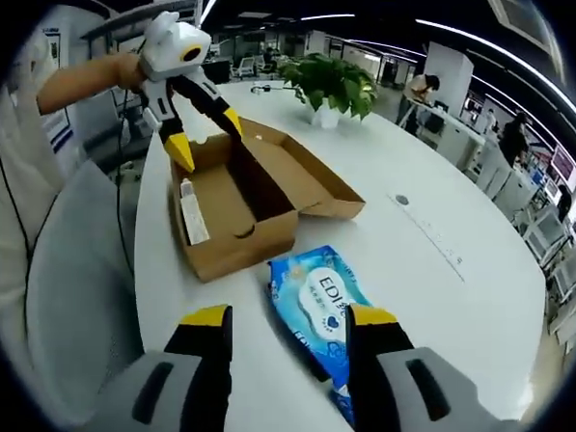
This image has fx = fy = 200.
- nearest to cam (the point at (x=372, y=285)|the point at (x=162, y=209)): the point at (x=372, y=285)
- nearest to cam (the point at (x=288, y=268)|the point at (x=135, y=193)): the point at (x=288, y=268)
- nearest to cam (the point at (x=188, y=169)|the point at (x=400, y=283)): the point at (x=188, y=169)
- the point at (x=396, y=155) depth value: 635 mm
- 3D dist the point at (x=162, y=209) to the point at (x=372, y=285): 422 mm
